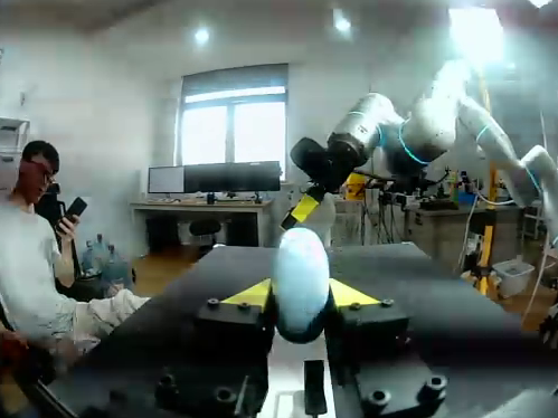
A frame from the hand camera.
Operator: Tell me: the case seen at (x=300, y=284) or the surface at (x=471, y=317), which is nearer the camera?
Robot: the case seen at (x=300, y=284)
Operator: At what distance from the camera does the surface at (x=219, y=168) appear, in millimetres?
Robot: about 2610 millimetres
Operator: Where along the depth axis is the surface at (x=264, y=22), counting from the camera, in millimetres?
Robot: about 2146 millimetres
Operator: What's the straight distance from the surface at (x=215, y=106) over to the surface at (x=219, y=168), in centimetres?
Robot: about 99.1 centimetres
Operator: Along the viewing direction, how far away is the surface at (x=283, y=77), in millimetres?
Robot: about 2687 millimetres
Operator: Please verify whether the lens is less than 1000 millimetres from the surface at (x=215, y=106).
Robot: no
